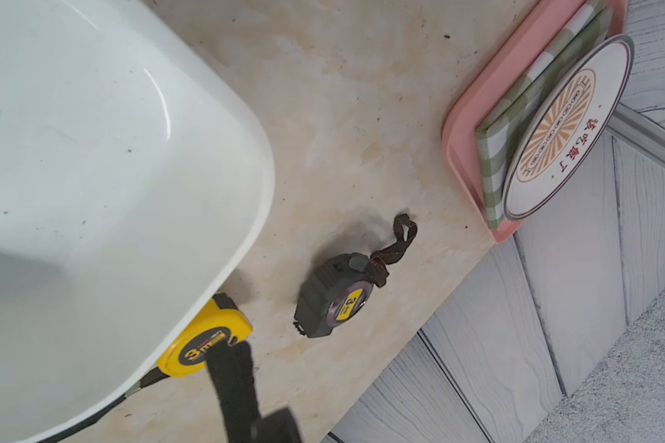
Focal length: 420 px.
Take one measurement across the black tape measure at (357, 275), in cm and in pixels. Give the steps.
Real size ≈ 13.8 cm
Edges: (294, 321), (416, 234)
Size in pixels = √((416 - 294)² + (321 - 234)²) = 150 px
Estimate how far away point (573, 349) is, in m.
0.595
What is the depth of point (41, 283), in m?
0.199
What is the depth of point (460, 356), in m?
0.634
